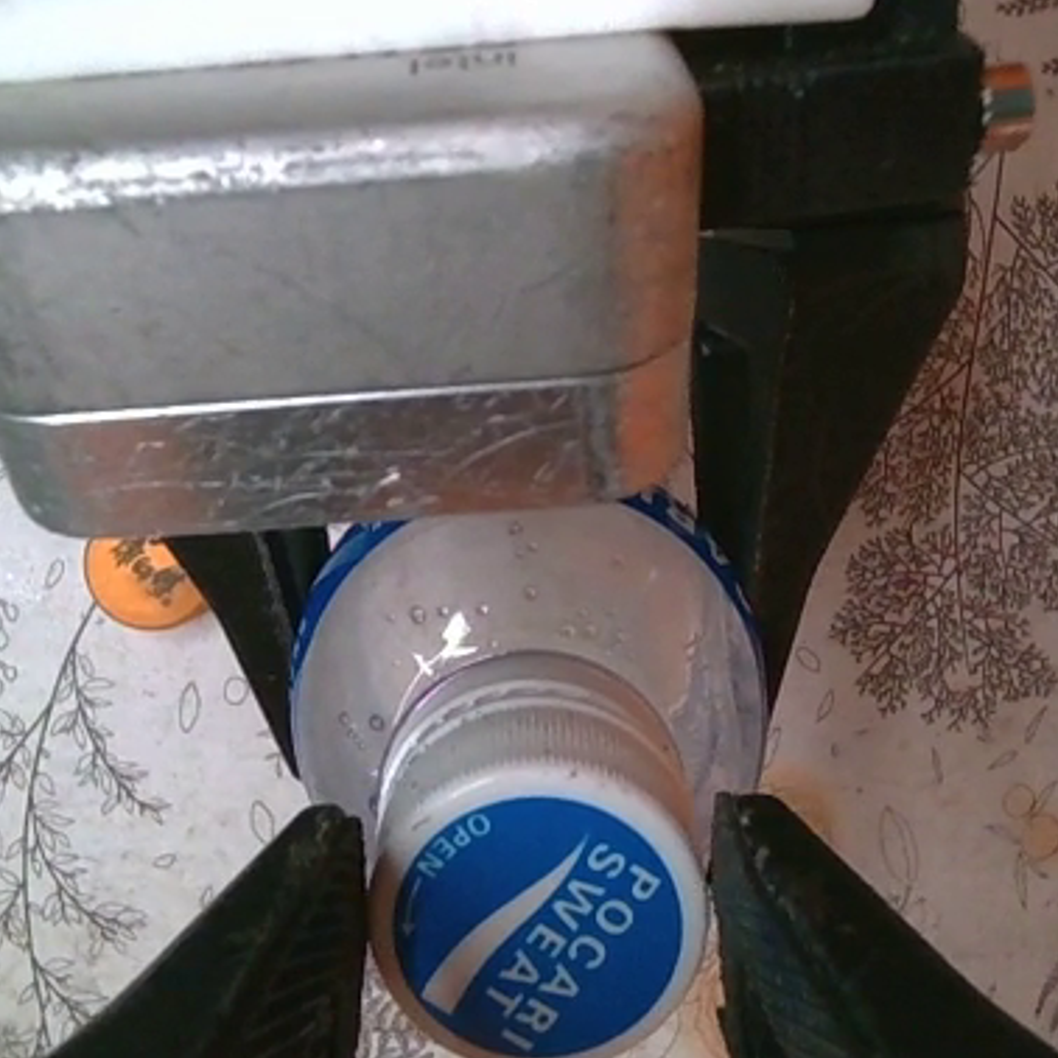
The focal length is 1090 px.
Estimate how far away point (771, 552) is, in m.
0.133
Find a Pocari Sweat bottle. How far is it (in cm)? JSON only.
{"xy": [530, 692], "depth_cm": 10.3}
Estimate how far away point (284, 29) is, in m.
0.069
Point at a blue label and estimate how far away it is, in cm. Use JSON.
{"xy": [535, 925], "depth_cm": 9.4}
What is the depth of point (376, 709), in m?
0.122
